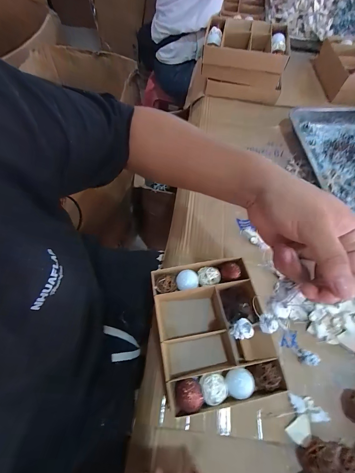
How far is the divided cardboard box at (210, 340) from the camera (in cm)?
38.0
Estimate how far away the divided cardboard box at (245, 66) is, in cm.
65.8
